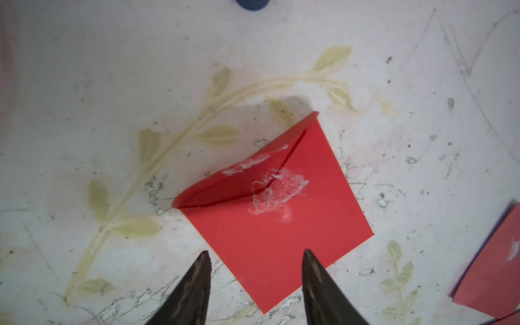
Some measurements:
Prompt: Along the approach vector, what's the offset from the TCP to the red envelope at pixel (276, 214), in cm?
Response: 4.0

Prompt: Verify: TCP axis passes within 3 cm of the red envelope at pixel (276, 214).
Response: Yes.

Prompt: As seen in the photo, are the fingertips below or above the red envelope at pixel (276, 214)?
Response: Below.

